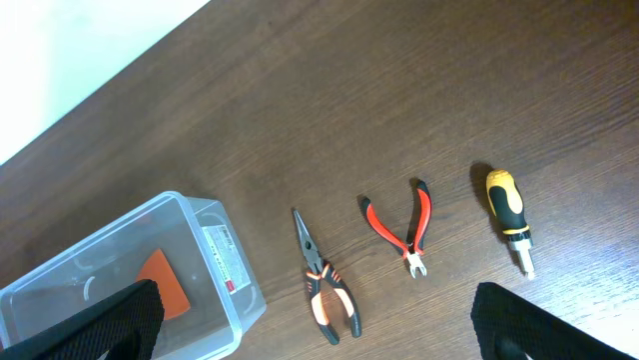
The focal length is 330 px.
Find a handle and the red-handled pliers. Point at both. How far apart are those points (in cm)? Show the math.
Handle: pixel (375, 224), depth ~ 37.9 cm
Red-handled pliers: pixel (411, 249), depth ~ 37.2 cm
Offset across the image ~ 4.9 cm
Depth offset = 37.9 - 37.2 = 0.7 cm
Straight-line distance = sqrt(offset across the image**2 + depth offset**2) = sqrt(4.9**2 + 0.7**2) = 4.9 cm
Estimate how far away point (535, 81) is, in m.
0.355
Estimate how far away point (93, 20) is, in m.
0.414
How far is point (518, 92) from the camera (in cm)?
35.9
